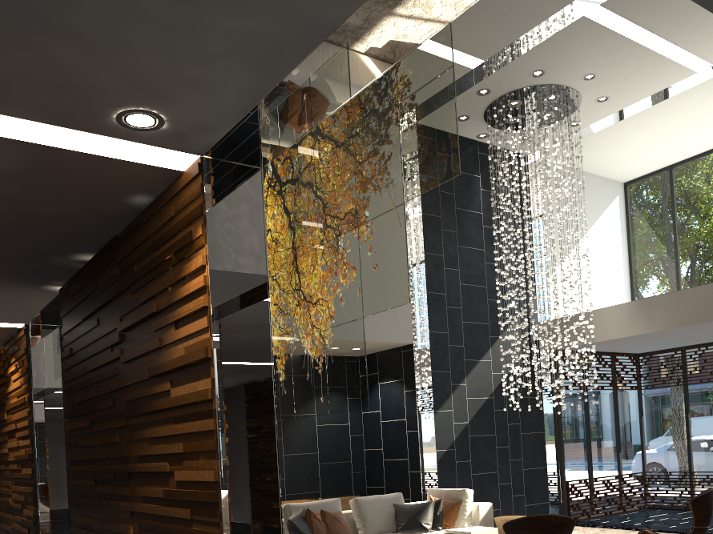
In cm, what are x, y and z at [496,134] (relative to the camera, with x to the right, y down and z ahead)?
(194, -177, 1031)

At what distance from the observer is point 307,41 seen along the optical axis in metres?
2.56

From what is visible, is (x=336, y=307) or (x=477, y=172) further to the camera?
(x=477, y=172)

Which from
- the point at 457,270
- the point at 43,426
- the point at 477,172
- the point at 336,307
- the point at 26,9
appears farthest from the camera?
the point at 477,172

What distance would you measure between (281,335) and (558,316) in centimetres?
517

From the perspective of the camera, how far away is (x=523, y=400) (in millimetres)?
10565

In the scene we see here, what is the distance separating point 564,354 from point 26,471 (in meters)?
8.15

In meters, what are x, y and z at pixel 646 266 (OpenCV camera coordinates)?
(5.16, 0.01, 12.67)

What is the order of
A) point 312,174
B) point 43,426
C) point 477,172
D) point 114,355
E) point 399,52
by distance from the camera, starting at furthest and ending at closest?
point 477,172 > point 43,426 > point 312,174 > point 114,355 > point 399,52

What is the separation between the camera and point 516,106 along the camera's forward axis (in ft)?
33.5

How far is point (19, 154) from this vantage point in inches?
128

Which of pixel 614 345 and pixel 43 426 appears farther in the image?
pixel 614 345

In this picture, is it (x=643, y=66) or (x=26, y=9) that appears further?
(x=643, y=66)

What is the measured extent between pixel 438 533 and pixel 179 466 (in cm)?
453

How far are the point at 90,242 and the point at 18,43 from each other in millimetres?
2147

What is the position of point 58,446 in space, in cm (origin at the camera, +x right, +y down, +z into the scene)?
(-294, 173, 659)

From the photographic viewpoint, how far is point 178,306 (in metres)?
3.49

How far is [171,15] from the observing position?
2383 mm

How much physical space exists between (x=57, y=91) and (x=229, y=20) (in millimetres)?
788

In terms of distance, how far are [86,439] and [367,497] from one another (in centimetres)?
370

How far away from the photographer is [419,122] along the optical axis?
4.06 meters

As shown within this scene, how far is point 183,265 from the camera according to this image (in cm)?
346

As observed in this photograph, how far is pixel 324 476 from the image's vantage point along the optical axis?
9675 mm
